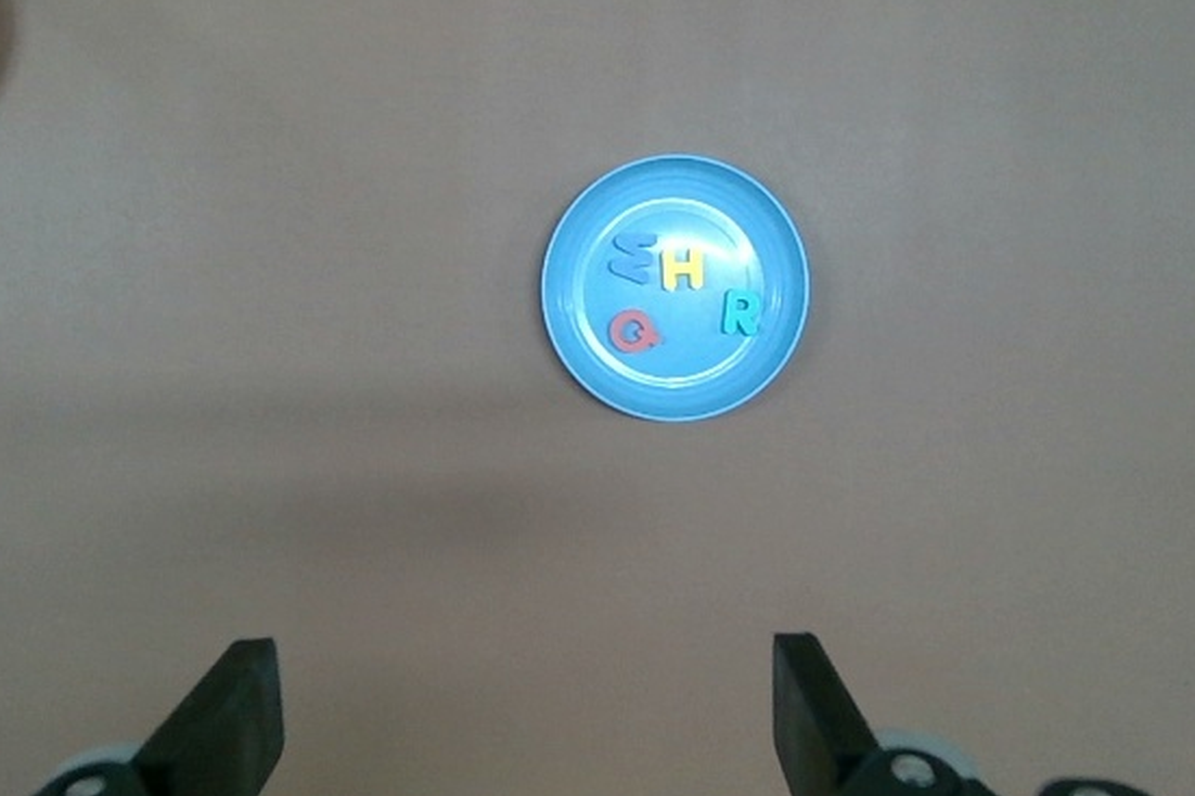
1. need width of the blue plate
Roughly is fine. Say it as you would aloud.
Eight inches.
2. What's the camera depth reading for the blue plate? Roughly is fine. Say it as you would aloud.
Twenty-five inches.
